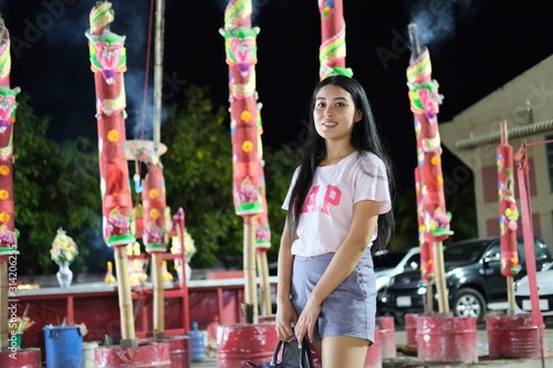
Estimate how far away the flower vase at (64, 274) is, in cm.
993.0
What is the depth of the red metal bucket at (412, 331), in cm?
950.0
